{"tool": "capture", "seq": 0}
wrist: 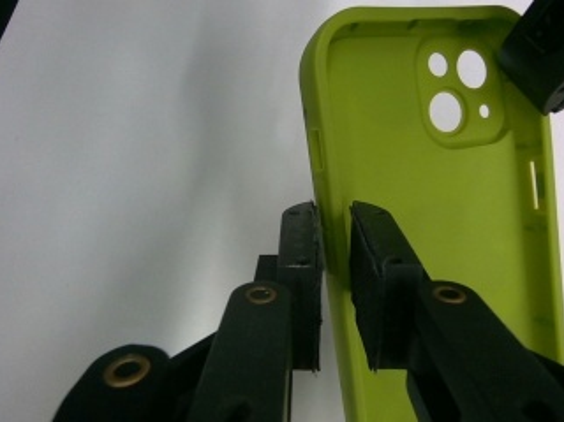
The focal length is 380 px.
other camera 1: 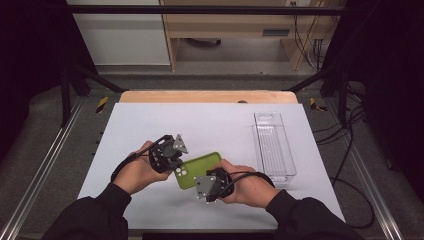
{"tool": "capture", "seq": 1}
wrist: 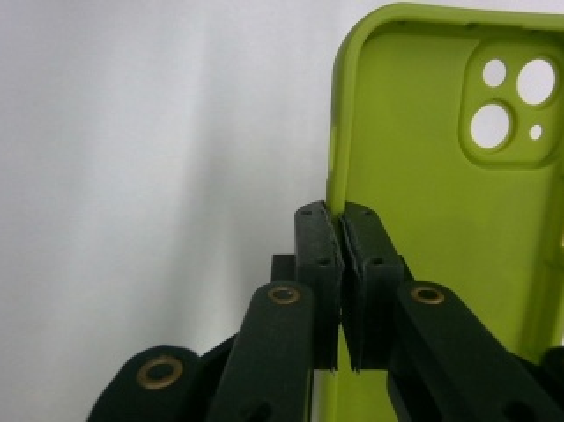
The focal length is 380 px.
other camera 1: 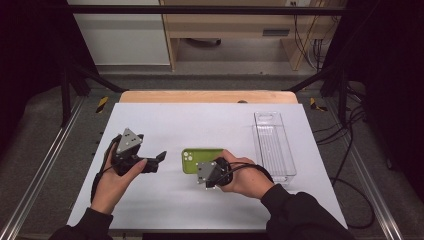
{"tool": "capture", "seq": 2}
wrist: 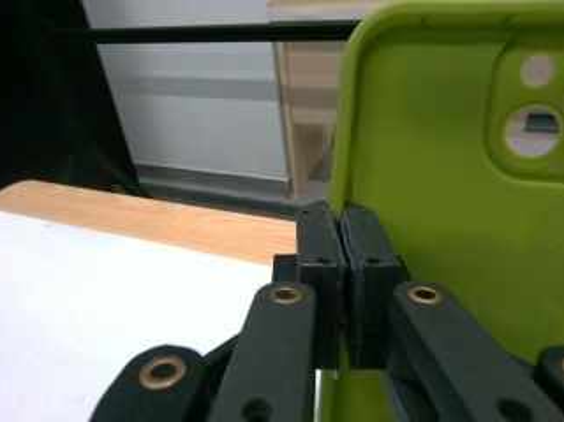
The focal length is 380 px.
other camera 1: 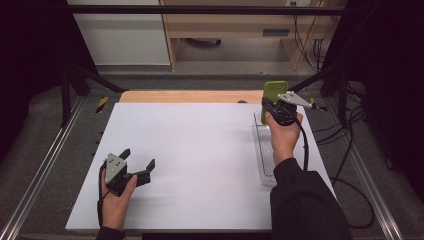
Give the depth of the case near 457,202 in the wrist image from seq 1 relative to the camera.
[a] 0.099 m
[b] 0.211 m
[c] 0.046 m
a

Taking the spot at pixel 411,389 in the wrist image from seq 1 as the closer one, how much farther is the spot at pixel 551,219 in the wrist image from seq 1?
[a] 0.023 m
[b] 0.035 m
b

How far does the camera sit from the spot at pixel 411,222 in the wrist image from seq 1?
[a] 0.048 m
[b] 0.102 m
b

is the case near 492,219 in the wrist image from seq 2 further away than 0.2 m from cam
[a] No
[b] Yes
a

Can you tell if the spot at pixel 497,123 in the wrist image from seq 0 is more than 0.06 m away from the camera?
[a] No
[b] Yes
b

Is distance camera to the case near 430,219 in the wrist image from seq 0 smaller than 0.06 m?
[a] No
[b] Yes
a

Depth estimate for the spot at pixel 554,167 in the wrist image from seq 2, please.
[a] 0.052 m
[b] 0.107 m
b

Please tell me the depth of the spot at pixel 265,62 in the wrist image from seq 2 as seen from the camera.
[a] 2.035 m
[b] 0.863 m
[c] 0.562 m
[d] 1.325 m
d

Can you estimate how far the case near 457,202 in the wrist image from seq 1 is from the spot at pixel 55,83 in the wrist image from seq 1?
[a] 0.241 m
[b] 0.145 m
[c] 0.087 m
b

